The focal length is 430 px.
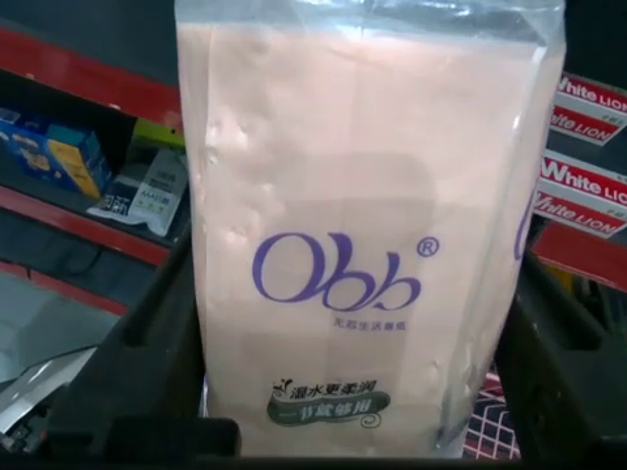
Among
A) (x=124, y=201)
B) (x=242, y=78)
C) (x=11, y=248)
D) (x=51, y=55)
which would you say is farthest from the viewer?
(x=11, y=248)

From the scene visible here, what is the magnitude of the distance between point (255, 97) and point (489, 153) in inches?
1.57

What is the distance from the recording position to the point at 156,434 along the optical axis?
6.2cm

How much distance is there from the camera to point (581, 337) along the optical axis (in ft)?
0.268

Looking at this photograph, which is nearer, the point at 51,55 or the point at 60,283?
the point at 51,55

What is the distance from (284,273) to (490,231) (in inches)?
1.51

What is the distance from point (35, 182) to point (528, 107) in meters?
0.914

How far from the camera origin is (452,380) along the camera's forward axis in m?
0.091

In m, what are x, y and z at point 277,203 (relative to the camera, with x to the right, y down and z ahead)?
(-0.006, -0.005, 0.074)

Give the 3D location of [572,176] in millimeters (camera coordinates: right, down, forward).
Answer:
(213, -48, 352)

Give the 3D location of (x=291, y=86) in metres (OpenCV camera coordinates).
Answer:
(-0.003, -0.023, 0.067)

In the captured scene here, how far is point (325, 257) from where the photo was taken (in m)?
0.077

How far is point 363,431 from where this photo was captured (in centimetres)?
9.6

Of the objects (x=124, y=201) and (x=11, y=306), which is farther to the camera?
(x=11, y=306)

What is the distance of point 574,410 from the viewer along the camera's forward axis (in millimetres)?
69

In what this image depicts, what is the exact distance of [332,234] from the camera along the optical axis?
2.96 inches

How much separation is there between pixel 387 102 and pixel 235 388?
0.215ft

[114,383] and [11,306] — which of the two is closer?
[114,383]

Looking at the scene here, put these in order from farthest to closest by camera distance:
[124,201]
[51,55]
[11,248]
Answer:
1. [11,248]
2. [124,201]
3. [51,55]

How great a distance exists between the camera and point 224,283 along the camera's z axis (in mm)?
81

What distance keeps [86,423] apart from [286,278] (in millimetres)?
39

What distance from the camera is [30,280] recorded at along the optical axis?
1.159 metres

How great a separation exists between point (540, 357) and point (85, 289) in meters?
1.227
